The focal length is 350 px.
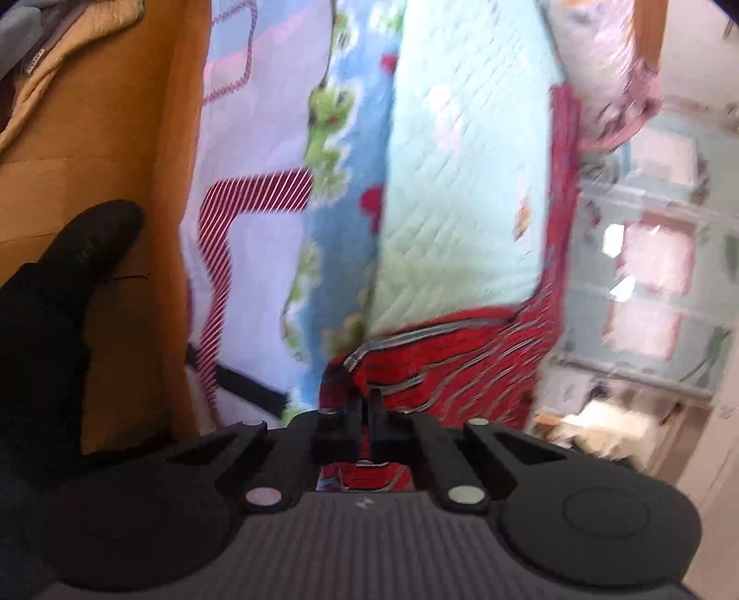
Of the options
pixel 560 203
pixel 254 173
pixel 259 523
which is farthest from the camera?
pixel 560 203

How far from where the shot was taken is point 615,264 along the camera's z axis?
1.959m

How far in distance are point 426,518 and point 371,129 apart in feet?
0.536

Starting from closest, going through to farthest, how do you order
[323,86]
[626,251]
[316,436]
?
[316,436] → [323,86] → [626,251]

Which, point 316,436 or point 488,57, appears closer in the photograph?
point 316,436

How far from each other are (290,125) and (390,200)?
0.079 metres

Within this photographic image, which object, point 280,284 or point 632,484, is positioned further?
point 280,284

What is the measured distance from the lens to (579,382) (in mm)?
2233

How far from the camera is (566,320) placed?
2.256 metres

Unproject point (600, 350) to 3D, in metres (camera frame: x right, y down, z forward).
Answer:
(1.763, 0.276, 2.128)

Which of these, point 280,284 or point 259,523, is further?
point 280,284

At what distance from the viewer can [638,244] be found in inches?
71.82

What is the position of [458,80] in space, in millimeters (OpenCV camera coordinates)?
(64, -159, 189)

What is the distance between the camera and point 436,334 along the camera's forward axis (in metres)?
0.218

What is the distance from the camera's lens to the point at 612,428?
2.562 m

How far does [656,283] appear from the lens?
1780 millimetres

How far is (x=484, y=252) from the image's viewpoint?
0.285 m

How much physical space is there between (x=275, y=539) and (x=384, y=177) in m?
0.156

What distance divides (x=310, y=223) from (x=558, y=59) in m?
0.867

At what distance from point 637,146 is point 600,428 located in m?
2.515

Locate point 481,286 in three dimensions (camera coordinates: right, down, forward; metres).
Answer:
(0.103, -0.024, 0.293)

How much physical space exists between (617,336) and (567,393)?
0.596 meters

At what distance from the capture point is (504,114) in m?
0.269
